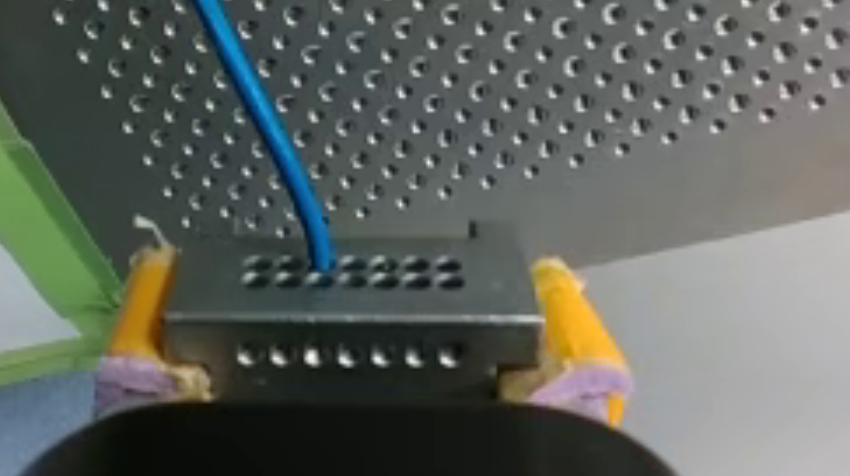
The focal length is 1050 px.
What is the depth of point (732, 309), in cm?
52.9
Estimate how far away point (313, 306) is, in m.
0.113
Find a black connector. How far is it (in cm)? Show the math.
Location: (341, 306)
Edges: (165, 328), (535, 309)
Apparent span = √((535 − 165)² + (328 − 309)²) = 370 px
True span ≈ 4.0 cm
Depth = focal length × true span / apparent span = 1050 × 4.0 / 370 = 11.4 cm
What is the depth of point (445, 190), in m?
0.483
